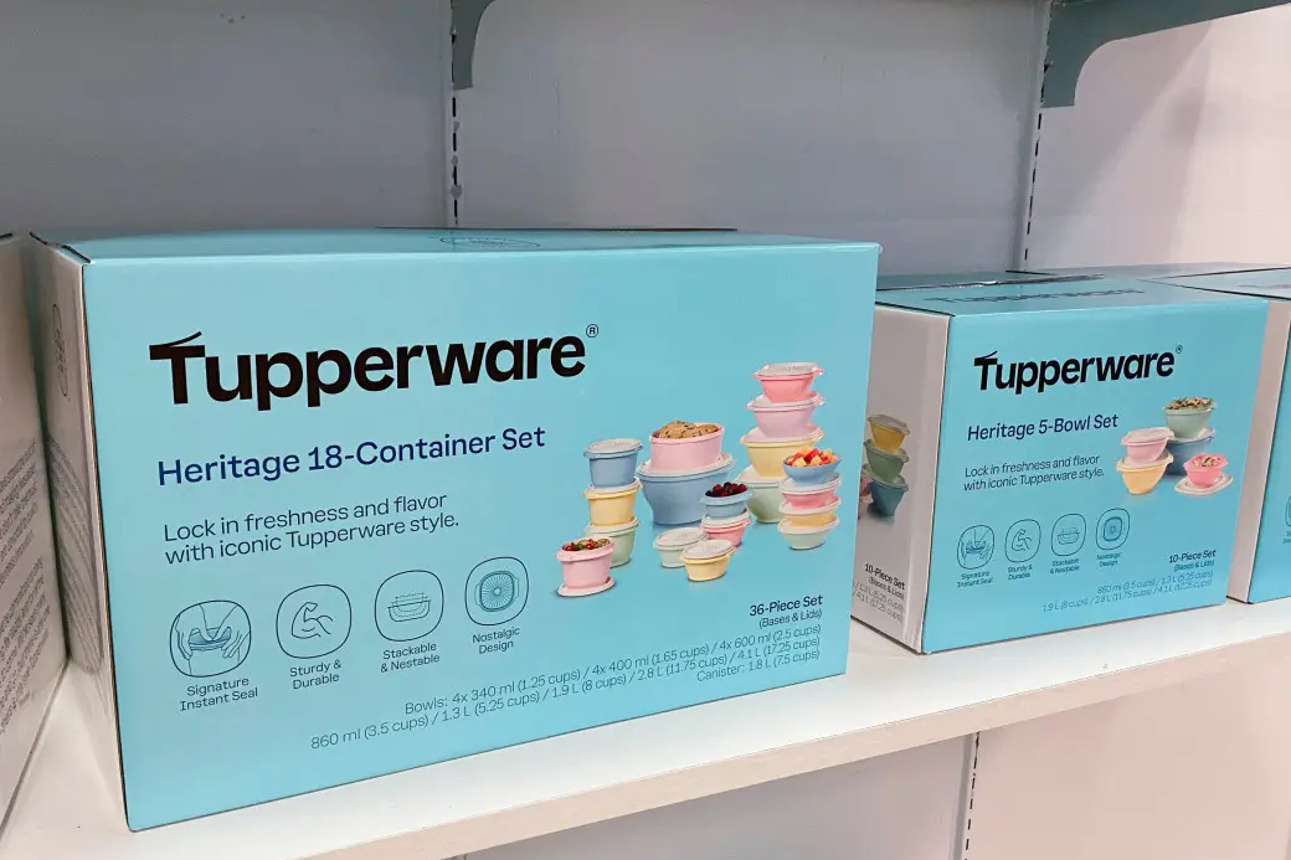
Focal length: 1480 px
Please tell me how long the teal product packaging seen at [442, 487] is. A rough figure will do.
Probably 37 centimeters.

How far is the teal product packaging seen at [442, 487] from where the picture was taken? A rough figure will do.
Approximately 69 centimeters.

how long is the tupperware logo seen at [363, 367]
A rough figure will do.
19 centimeters, roughly.

